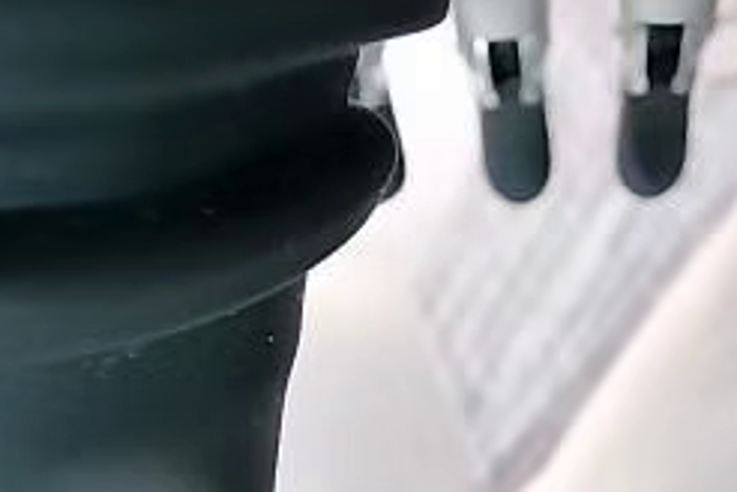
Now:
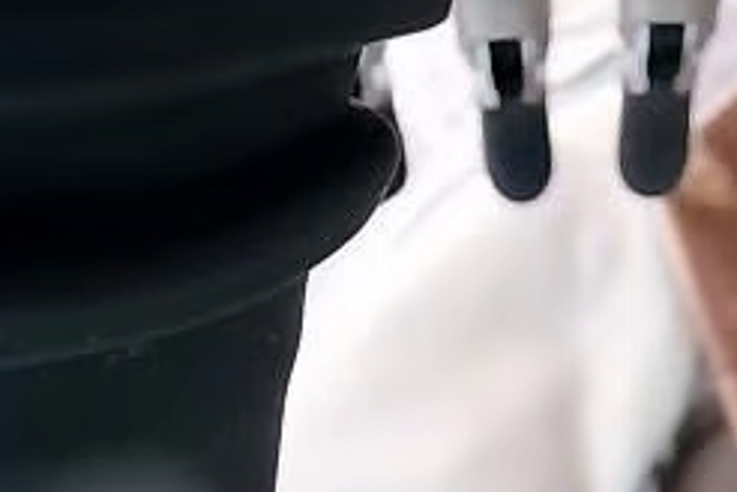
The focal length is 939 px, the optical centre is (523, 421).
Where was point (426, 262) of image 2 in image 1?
out of view
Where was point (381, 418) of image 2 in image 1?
out of view
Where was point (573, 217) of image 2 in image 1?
out of view
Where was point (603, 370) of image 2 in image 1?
out of view
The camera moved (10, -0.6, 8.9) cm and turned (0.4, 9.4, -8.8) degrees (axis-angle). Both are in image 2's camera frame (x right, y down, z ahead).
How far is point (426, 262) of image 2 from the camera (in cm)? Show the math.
Same point in image 1: out of view, so can't triangulate
Estimated depth ≈ 44.7 cm
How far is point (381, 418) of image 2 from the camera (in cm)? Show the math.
Same point in image 1: out of view, so can't triangulate
Estimated depth ≈ 40.0 cm
